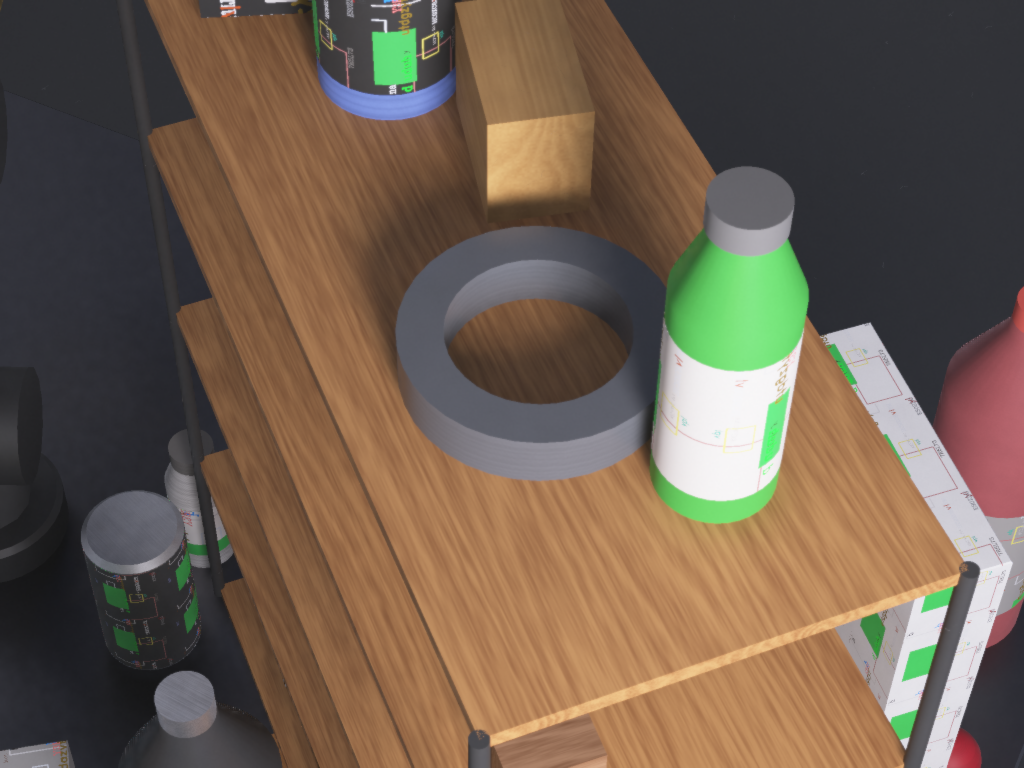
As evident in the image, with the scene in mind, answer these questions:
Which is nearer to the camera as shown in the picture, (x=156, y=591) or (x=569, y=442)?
(x=569, y=442)

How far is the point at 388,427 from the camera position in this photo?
0.883 metres

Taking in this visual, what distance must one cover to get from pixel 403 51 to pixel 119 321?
77.8 centimetres

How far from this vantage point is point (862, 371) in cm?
129.1

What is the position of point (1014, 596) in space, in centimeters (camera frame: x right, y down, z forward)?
(33.4, 14.1, 147.6)

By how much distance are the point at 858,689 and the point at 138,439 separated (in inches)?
30.63

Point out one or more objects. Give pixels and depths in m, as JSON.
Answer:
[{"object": "can", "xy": [142, 579], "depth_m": 1.411}, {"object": "block", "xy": [523, 108], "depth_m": 0.916}]

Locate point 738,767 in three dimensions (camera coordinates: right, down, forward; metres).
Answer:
(0.097, 0.164, 0.952)

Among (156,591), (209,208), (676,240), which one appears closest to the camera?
(676,240)

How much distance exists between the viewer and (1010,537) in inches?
55.54

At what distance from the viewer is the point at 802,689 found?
97.7cm

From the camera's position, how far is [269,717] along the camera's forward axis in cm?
146.4

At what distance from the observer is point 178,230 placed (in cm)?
175.4

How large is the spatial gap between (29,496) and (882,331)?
1.382 m

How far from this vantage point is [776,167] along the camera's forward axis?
9.346 feet

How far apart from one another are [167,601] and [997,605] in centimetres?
53.4

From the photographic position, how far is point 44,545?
1.537 meters

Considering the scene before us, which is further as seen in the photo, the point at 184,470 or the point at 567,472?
the point at 184,470
